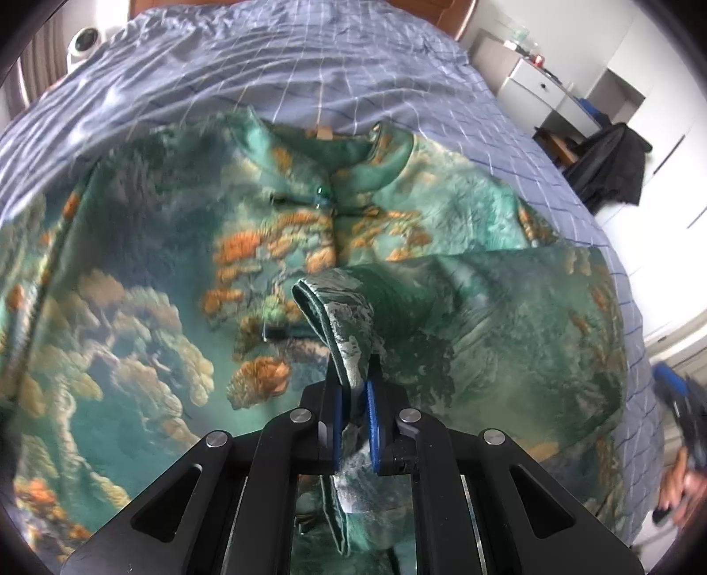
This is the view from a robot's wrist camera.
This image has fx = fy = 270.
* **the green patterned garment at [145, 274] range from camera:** 4.8 inches
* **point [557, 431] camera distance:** 4.5 inches
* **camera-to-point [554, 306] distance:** 5.8 inches
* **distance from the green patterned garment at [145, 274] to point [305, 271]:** 3.7 inches
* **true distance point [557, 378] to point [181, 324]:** 8.5 inches
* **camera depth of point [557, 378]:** 5.0 inches
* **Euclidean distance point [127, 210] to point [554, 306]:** 11.3 inches
